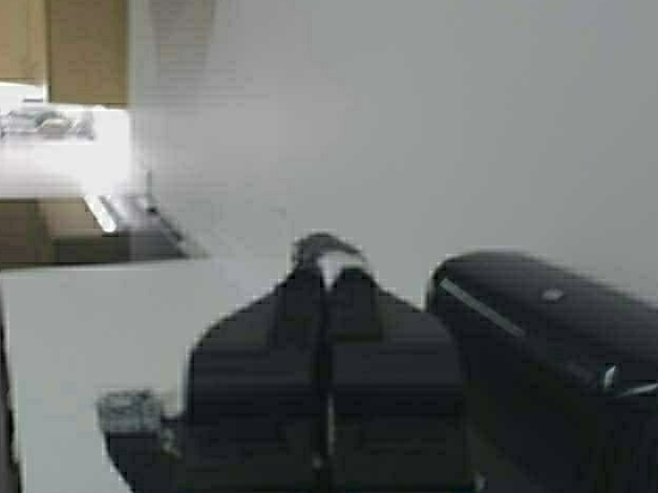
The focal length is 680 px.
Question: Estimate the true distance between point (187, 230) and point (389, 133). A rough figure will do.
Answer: 1.2 metres

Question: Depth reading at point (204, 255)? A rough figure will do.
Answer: 1.8 metres

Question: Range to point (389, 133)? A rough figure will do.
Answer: 0.9 metres

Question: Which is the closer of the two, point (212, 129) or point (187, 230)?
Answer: point (212, 129)

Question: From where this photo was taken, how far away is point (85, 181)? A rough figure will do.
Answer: 2.7 metres

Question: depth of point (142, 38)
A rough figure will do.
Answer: 2.4 metres

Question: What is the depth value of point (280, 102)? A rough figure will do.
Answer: 1.3 metres

